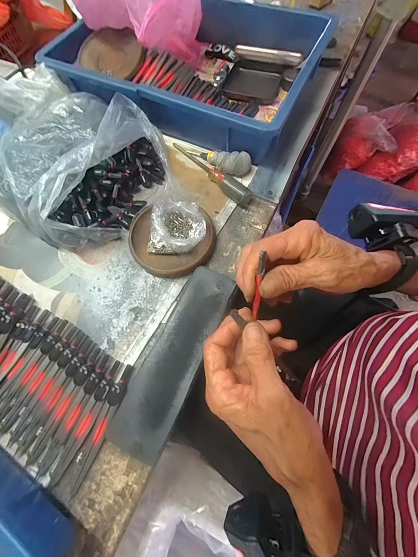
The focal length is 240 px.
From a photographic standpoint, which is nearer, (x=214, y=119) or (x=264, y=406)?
(x=264, y=406)

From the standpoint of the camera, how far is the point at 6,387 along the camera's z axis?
269 millimetres

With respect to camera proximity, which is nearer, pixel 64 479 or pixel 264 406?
pixel 264 406

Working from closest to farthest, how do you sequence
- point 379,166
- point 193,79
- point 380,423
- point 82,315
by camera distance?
1. point 380,423
2. point 82,315
3. point 193,79
4. point 379,166

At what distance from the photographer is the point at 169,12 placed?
343 millimetres

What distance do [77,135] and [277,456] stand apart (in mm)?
442

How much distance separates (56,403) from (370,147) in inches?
51.74

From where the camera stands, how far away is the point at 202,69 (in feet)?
1.558

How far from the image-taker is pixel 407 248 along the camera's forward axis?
0.233m

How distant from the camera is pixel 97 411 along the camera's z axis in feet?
0.852

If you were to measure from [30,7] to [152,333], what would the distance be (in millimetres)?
998

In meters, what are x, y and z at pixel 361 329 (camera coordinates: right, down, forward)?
(0.189, 0.063, 0.301)

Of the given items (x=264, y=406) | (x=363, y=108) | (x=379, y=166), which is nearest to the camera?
(x=264, y=406)

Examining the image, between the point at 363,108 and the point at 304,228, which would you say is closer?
the point at 304,228

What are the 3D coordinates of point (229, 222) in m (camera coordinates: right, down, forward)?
(0.029, -0.081, 0.349)

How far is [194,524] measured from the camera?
0.336 metres

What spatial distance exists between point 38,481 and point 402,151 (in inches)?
54.26

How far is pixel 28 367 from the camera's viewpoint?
27.6cm

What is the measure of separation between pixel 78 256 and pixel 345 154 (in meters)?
1.189

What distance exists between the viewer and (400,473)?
0.623ft

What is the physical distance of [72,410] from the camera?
259mm

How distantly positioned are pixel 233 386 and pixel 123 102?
39.1 centimetres

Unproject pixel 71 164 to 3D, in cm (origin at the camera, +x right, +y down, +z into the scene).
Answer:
(-17.1, -14.2, 29.3)
